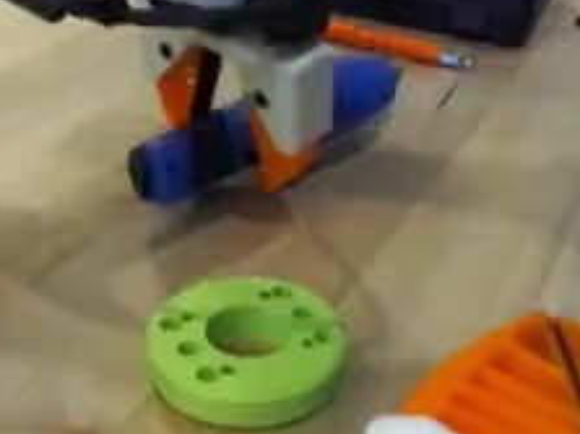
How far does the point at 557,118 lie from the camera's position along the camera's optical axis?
679 millimetres

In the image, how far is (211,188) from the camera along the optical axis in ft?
1.852

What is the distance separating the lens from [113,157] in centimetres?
59.3

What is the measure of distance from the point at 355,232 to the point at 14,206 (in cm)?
19.0

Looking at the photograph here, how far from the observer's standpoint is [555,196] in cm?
58.2

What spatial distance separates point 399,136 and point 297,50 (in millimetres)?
186

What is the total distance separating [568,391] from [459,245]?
1.271 ft

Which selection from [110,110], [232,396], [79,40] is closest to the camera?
[232,396]

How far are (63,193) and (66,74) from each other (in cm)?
16.9

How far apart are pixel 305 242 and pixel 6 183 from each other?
18.0 cm

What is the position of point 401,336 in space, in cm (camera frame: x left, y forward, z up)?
(-5.4, 45.4, -5.8)

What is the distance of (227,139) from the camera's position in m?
0.528

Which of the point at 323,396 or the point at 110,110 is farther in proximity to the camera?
the point at 110,110

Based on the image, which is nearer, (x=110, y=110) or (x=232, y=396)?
(x=232, y=396)

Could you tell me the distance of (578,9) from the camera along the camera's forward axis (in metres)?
0.883

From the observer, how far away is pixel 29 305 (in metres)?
0.460

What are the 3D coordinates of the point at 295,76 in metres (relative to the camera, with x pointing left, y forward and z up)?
(-0.003, 0.466, 0.067)

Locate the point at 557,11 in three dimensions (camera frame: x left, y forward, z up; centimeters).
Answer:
(-24.5, 87.3, 18.6)

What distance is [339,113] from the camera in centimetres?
58.0

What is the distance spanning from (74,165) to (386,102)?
0.197m

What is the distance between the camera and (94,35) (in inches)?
29.78

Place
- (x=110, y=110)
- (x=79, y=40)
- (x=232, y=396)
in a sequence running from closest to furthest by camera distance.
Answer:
(x=232, y=396) < (x=110, y=110) < (x=79, y=40)
